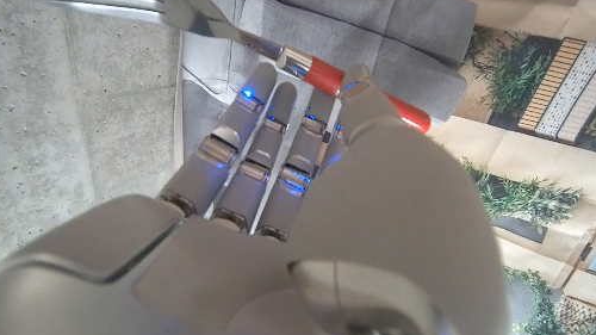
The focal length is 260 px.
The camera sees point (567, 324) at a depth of 50.5 cm.
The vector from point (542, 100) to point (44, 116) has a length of 83.4 cm.
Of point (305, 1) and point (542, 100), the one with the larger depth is point (305, 1).
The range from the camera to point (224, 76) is 61.9 cm.
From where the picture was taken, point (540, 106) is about 39.3 cm away.
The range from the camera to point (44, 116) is 50.0 cm.
